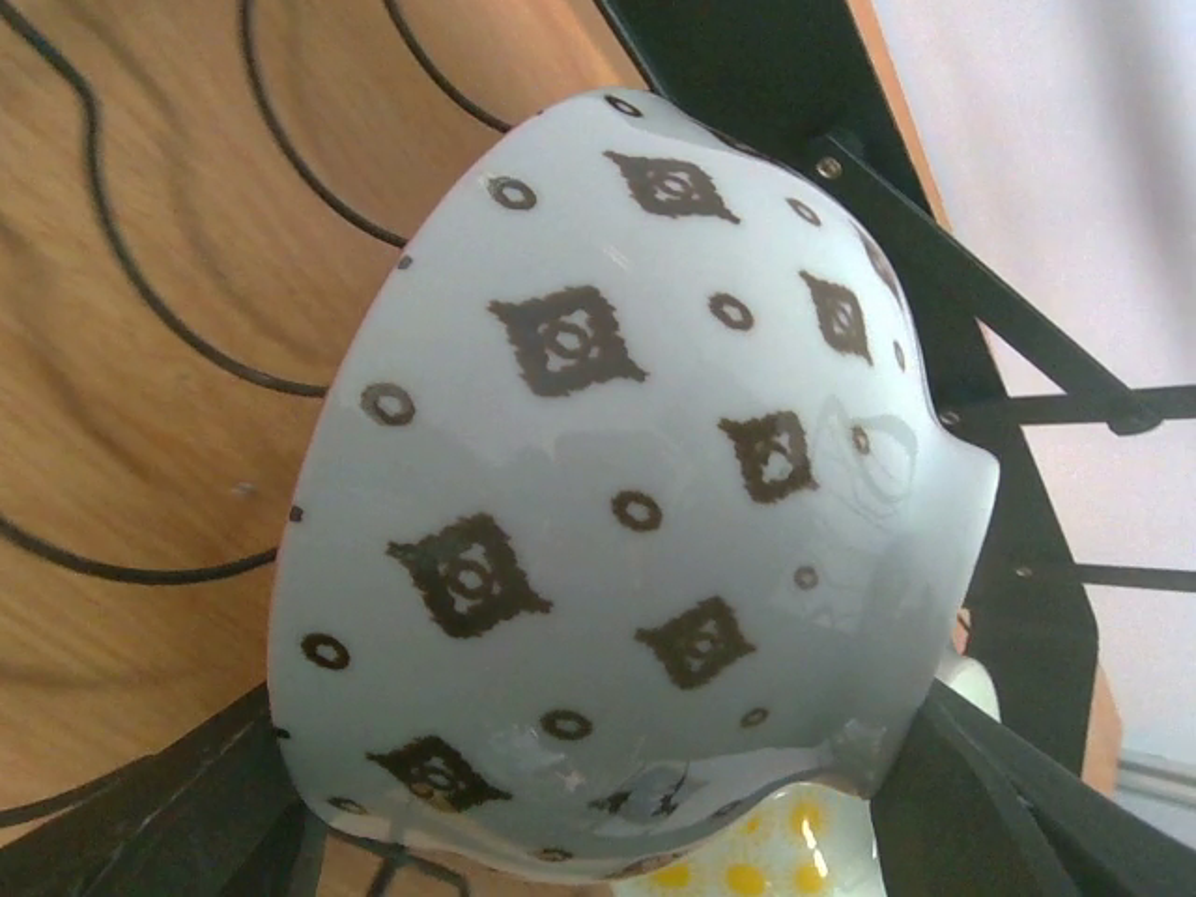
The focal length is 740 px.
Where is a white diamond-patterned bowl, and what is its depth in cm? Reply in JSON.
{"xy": [638, 527], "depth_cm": 6.4}
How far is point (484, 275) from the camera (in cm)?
6.7
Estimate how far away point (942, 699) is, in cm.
7.6
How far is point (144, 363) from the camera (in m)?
0.125
